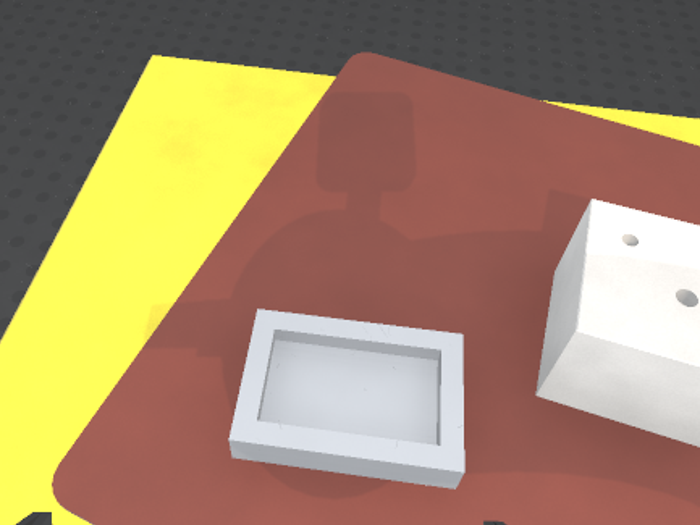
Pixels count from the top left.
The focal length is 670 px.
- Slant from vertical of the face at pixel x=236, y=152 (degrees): 90 degrees
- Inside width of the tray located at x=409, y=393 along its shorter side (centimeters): 4 cm
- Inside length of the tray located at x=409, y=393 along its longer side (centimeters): 6 cm
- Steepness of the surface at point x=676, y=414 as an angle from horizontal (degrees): 90 degrees
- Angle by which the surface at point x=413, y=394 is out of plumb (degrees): 90 degrees
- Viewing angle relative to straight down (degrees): 37 degrees
